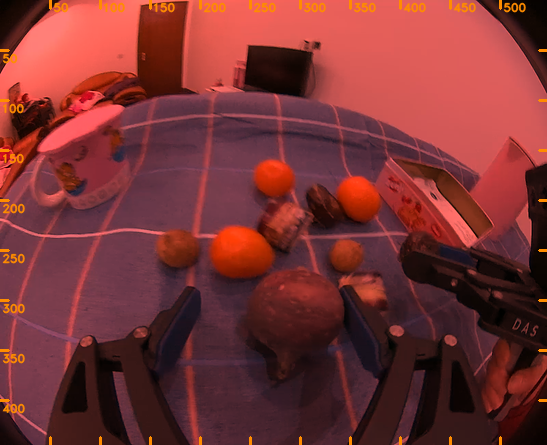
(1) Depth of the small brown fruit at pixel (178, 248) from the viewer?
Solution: 12.5 centimetres
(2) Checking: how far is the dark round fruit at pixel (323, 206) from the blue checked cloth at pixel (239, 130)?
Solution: 15.8 centimetres
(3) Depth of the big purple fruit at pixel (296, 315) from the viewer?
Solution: 7.8 centimetres
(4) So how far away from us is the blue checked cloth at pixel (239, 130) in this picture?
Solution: 24.4 centimetres
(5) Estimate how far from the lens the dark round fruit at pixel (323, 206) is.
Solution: 16.6 centimetres
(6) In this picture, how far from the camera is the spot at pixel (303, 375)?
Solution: 10.1 centimetres
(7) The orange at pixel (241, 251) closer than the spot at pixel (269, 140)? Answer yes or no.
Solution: Yes
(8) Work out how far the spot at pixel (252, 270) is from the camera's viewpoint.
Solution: 12.9 centimetres
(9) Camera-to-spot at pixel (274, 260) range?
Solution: 15.4 centimetres
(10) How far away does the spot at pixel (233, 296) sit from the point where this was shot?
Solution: 12.9 centimetres
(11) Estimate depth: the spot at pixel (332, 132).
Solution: 26.4 centimetres
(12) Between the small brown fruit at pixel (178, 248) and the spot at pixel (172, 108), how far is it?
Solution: 22.3 centimetres
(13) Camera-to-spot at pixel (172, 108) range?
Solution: 22.9 centimetres
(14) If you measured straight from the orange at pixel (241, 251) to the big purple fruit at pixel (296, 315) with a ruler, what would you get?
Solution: 5.6 centimetres
